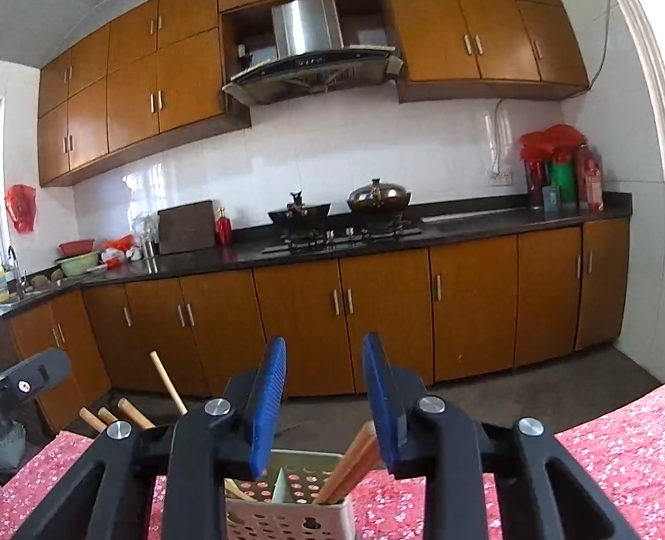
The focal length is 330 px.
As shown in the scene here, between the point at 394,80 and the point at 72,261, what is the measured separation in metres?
2.368

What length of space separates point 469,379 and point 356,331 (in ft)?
2.154

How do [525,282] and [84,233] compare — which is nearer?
[525,282]

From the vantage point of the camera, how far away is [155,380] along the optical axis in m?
1.608

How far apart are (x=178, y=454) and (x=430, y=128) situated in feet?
6.430

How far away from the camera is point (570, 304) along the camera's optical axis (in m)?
1.308

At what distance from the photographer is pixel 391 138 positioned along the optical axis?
5.763 feet

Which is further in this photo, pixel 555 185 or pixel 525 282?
pixel 555 185

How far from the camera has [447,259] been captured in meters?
1.320

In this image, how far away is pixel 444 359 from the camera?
142.8cm

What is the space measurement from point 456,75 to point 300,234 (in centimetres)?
110.1

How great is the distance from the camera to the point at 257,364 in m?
1.505

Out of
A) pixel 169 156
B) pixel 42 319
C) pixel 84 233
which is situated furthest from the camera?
pixel 84 233

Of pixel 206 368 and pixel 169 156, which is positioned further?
pixel 169 156

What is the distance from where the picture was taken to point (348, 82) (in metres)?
1.613

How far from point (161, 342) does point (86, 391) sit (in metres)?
0.632

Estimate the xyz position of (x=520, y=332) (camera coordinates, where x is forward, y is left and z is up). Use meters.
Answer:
(1.367, -0.880, -0.299)

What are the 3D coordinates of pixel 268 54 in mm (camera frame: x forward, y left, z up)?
(1683, 385, 1307)

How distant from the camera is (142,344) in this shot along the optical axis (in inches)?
61.20

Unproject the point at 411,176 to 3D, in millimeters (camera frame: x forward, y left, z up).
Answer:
(1794, -450, 525)

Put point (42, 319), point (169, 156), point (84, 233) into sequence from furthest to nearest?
point (84, 233) → point (169, 156) → point (42, 319)

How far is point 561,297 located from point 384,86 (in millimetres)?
1478

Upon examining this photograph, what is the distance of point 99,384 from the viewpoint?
5.125 feet
